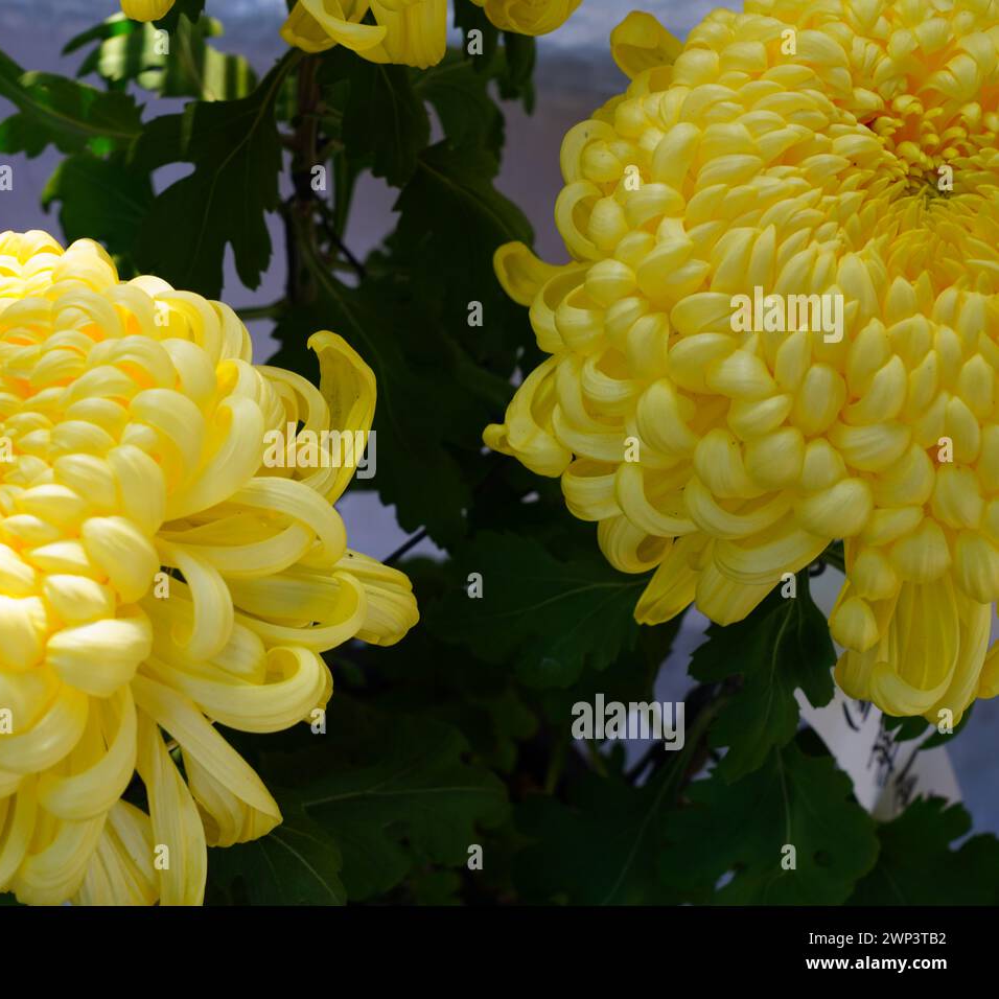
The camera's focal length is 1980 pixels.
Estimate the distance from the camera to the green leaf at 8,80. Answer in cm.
50.1 centimetres

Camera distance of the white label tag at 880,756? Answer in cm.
49.6 centimetres

